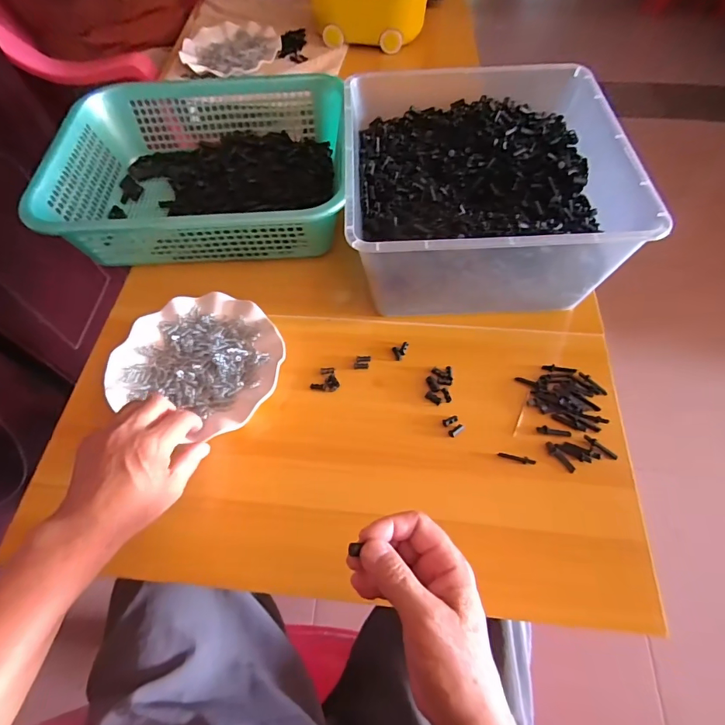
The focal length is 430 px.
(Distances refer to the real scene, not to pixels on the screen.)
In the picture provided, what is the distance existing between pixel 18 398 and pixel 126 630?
1.860 feet

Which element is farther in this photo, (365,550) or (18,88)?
(18,88)

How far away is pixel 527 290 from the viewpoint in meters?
0.478

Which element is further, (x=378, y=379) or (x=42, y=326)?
(x=42, y=326)

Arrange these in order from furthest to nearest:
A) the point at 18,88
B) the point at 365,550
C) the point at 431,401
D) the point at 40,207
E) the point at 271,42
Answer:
the point at 271,42 > the point at 18,88 > the point at 40,207 > the point at 431,401 > the point at 365,550

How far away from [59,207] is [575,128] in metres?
0.649

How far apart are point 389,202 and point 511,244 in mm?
181

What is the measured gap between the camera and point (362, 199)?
0.510 metres

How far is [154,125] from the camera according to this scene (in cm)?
65.9

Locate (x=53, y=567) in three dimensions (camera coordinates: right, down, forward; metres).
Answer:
(-0.224, 0.148, 0.314)

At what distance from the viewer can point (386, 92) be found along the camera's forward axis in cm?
55.9

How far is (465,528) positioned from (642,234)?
1.066 feet

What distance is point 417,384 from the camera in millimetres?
476

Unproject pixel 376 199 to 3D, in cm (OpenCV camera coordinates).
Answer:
(1.7, -19.2, 51.2)

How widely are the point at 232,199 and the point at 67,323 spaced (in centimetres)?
46.9

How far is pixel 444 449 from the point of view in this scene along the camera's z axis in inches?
17.60

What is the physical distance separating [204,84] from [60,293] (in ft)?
1.491

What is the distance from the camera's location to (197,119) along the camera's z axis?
0.661m

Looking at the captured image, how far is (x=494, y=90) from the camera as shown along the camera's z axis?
543 millimetres

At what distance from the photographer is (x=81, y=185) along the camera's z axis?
585 millimetres

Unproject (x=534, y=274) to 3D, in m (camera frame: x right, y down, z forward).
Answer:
(0.178, -0.091, 0.448)

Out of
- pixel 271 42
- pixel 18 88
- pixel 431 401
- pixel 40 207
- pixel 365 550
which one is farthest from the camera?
pixel 271 42

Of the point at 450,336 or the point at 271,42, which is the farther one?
the point at 271,42
